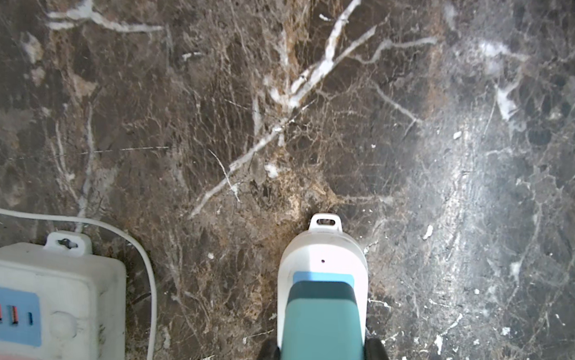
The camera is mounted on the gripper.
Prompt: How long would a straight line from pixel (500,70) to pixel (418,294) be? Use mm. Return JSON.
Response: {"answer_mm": 134}

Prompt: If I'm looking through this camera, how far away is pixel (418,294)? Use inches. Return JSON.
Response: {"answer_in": 6.7}

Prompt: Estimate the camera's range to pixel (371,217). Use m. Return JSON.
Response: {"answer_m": 0.170}

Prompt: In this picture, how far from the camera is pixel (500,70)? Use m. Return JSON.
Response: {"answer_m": 0.148}

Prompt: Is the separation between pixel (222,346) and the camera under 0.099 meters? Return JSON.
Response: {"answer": false}

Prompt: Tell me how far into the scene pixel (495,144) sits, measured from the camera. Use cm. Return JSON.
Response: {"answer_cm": 15.2}

